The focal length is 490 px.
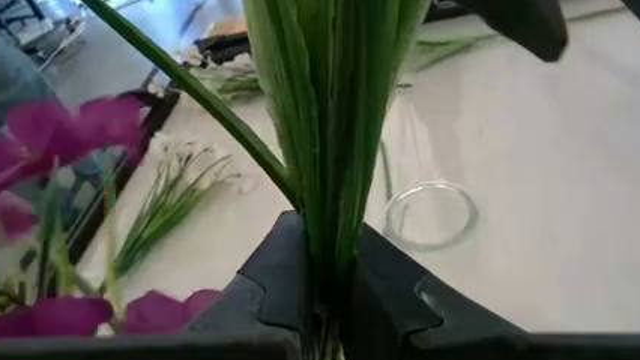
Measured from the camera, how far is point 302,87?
83mm

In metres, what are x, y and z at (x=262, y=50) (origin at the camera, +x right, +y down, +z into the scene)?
(-0.010, -0.023, 0.085)

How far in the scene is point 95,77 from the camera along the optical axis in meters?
3.27

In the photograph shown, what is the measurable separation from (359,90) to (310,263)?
1.20 inches

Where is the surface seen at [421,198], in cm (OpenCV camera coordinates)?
(9.1, 1.7, 45.6)

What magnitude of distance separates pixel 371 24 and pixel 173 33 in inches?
147.38

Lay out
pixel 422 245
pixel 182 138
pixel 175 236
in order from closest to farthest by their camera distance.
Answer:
pixel 422 245, pixel 175 236, pixel 182 138

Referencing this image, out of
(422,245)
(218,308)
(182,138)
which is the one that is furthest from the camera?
(182,138)

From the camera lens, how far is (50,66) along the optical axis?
371.6cm

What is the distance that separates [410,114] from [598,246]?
23.7cm

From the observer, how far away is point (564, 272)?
36.4 centimetres

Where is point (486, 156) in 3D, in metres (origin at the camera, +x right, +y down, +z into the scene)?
(0.153, -0.022, 0.467)

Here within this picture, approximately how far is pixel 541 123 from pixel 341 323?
0.44 m

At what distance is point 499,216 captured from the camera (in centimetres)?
41.4

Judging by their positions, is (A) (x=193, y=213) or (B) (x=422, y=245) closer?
(B) (x=422, y=245)

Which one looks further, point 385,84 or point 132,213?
point 132,213

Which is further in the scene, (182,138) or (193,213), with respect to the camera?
(182,138)

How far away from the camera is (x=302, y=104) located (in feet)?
0.28

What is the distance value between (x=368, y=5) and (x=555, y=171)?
40.0 centimetres

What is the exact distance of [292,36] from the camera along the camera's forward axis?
80 mm

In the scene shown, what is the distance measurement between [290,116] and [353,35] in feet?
0.06

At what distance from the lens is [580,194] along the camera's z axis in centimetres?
40.6

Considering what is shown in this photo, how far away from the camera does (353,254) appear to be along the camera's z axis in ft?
0.28
